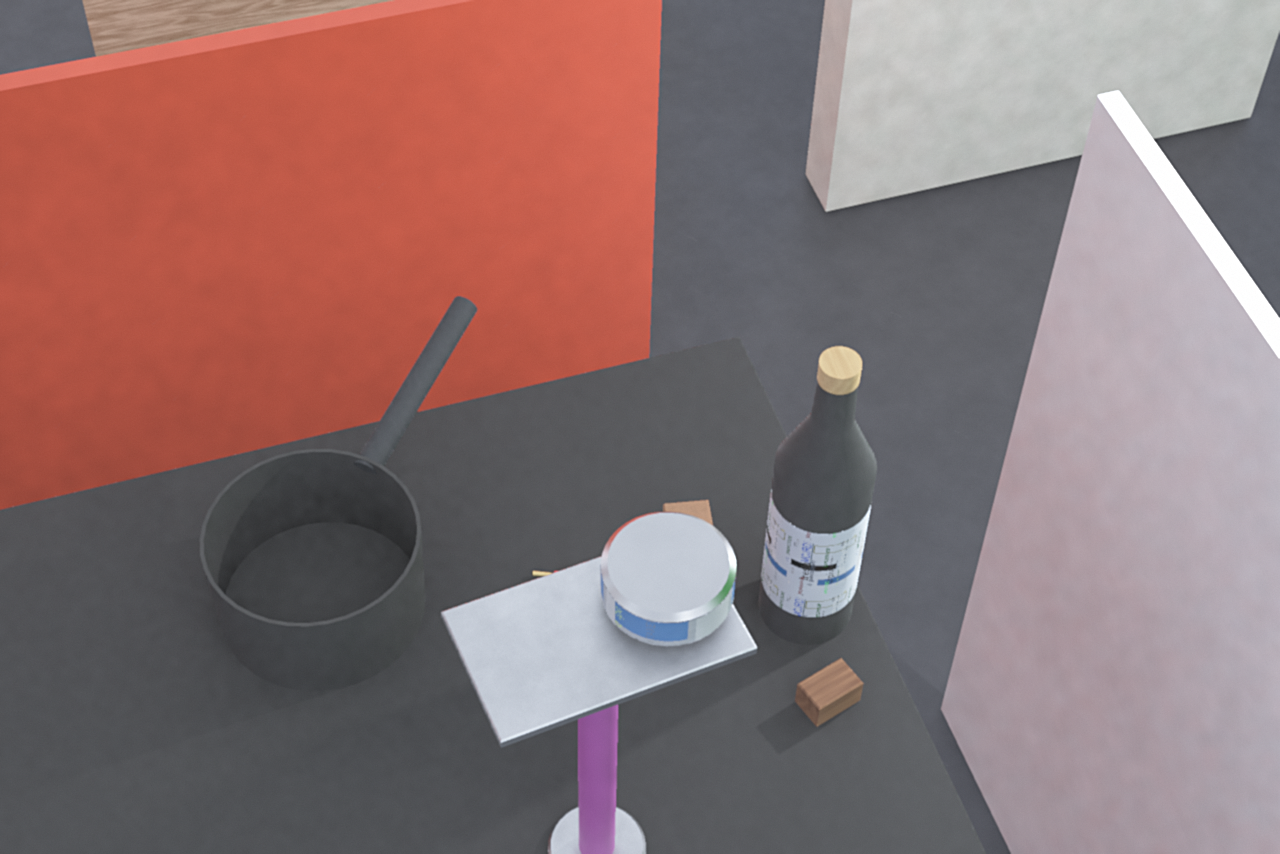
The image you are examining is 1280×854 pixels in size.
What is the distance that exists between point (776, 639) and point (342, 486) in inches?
14.68

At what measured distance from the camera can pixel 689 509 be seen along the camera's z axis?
1622 mm

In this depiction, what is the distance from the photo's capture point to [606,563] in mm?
1275

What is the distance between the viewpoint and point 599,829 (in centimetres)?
146.1

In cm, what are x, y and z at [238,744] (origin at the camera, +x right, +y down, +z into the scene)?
(-30.8, 24.4, 156.4)

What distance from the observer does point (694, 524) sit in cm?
129.5

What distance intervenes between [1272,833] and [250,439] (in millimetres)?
1086

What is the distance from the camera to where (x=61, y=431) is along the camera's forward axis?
2047 millimetres

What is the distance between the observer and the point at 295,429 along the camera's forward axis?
2158 millimetres

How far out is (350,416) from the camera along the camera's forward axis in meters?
2.17

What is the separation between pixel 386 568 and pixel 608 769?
1.136 ft

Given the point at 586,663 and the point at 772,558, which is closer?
the point at 586,663

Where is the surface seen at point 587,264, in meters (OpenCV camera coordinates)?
(-0.054, -0.168, 2.108)

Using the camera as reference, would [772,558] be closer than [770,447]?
Yes

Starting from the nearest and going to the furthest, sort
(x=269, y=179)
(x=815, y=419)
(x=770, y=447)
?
(x=815, y=419)
(x=770, y=447)
(x=269, y=179)

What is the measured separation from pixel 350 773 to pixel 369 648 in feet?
0.32

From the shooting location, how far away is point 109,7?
3.07 metres
